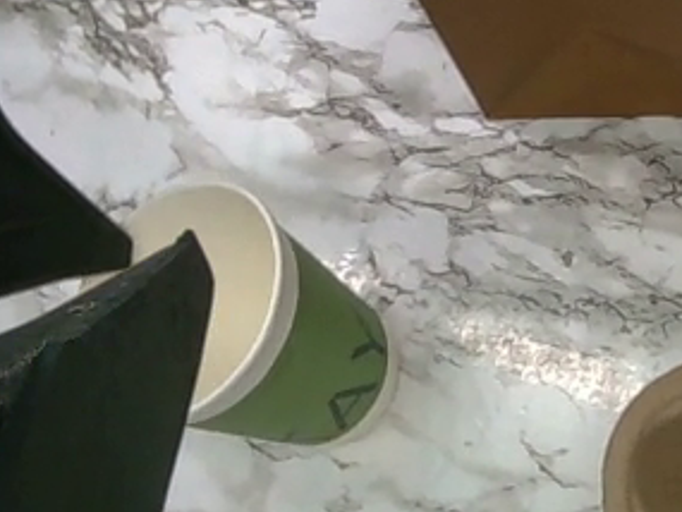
**Question:** Between the surface at (647,137) and the surface at (142,175), how far is it?
**Answer:** 26.1 cm

**Question:** Which one is more distant from the lens: the surface at (142,175) or the surface at (302,261)?
**Answer:** the surface at (142,175)

**Question:** So how far away from us is the surface at (142,104) in this picture?
**Answer:** 52.7 cm

**Question:** Which one is farther, camera-wise: the surface at (647,137) or the surface at (238,424)?
**Answer:** the surface at (647,137)

**Question:** Between the surface at (285,510) and the surface at (99,436), which is nearer the lens?
**Answer:** the surface at (99,436)

**Question:** The surface at (142,104) is how far from the surface at (285,510)?
**Answer:** 23.2 cm

